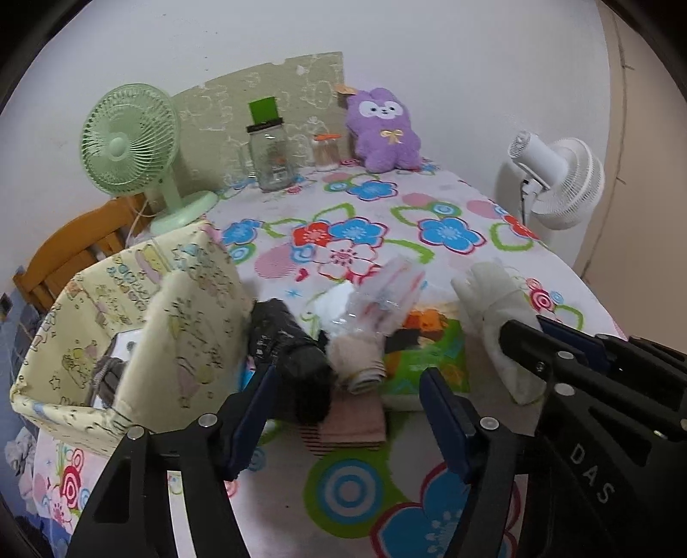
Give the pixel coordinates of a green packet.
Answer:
(429,360)

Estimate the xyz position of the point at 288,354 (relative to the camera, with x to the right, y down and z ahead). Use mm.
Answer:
(-30, 29, 136)

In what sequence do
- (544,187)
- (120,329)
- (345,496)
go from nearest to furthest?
(345,496) < (120,329) < (544,187)

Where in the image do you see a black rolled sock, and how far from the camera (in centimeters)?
(296, 356), 13.2 centimeters

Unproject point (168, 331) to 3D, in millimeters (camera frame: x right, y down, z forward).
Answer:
(-83, 15, 104)

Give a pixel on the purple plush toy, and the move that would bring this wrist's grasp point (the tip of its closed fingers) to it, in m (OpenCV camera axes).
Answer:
(384, 130), offset (0.074, -0.364, 0.305)

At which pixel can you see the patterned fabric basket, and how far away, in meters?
[188,335], 0.120 meters

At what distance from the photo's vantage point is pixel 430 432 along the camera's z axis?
0.463 feet

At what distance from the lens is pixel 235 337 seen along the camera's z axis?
180 millimetres

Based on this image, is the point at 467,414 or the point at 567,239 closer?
the point at 467,414

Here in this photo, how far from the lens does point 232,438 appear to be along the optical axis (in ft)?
0.22

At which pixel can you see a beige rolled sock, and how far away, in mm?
(356, 356), 153 mm

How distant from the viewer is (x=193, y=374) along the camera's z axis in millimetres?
117

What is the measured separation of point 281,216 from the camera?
37.7 centimetres

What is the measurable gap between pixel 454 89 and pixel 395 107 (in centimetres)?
22.1

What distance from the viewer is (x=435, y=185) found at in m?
0.41

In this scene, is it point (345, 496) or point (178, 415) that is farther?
point (345, 496)

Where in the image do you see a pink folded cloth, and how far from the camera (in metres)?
(352,421), 0.147 metres

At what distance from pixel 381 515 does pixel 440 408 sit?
88 mm

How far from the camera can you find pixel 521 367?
11.3 centimetres

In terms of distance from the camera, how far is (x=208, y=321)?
144mm

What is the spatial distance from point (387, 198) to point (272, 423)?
0.34 meters

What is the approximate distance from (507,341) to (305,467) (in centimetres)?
13.3
